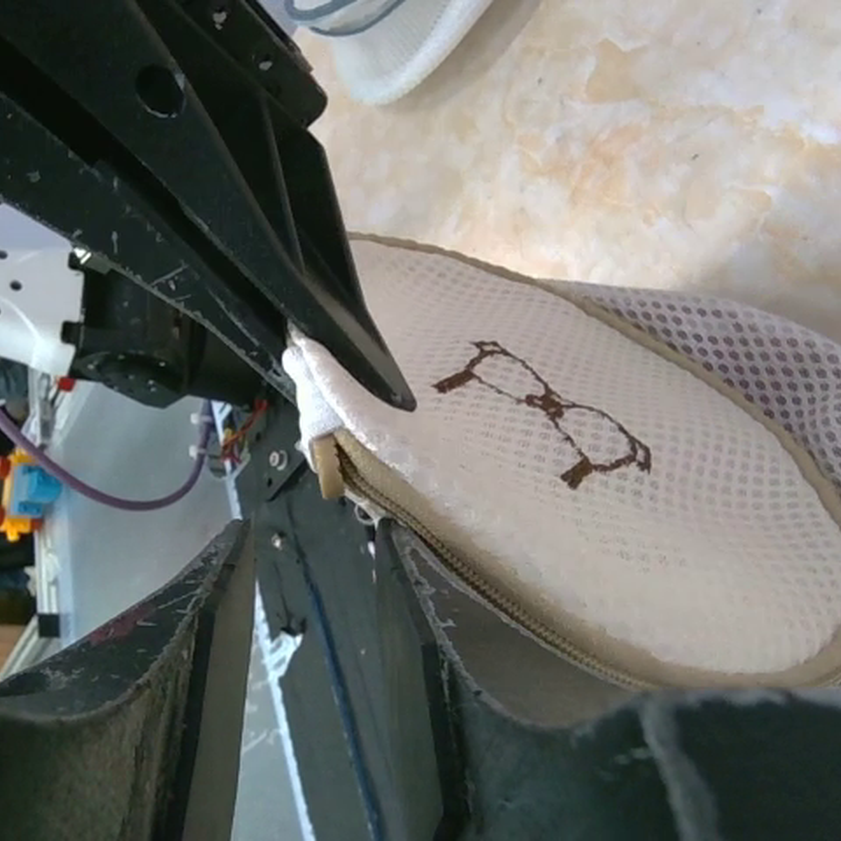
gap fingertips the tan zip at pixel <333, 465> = 0.7 in.
